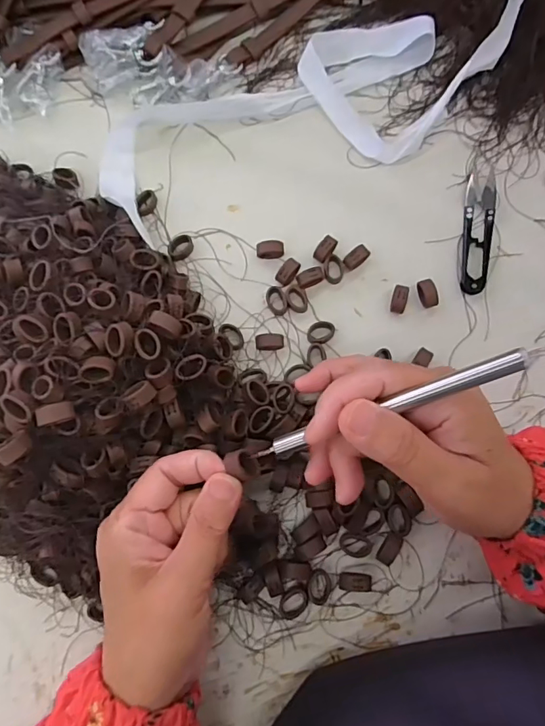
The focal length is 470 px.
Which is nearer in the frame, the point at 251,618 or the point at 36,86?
the point at 251,618

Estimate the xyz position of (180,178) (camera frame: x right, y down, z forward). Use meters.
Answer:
(-0.075, -0.151, 0.382)

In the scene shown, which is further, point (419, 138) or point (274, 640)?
point (419, 138)

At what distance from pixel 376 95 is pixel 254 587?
388 mm

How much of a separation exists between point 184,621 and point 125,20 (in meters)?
0.454

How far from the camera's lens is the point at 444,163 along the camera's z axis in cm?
37.1

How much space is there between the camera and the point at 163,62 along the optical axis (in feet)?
1.277

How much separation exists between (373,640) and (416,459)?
17.5 cm

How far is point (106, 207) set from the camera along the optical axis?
36.6cm

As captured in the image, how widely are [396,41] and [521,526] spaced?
37.4 cm

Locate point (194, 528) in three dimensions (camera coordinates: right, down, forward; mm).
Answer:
(-39, 83, 242)

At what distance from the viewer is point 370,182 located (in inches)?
14.63

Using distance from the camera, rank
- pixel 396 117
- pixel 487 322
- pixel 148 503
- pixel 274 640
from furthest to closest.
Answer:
pixel 396 117 → pixel 487 322 → pixel 274 640 → pixel 148 503

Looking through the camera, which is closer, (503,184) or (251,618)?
(251,618)

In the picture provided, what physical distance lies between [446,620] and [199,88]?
0.437 meters

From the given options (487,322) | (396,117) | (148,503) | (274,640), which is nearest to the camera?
(148,503)

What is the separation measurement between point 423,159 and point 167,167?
20.9 cm

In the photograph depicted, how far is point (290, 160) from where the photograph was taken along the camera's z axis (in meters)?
0.379

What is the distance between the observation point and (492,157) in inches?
14.46

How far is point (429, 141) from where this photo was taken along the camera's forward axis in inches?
14.71

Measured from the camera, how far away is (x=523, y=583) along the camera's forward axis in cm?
25.2

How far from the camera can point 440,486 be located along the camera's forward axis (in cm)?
20.3

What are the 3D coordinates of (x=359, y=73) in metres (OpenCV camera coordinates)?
(0.073, -0.242, 0.384)
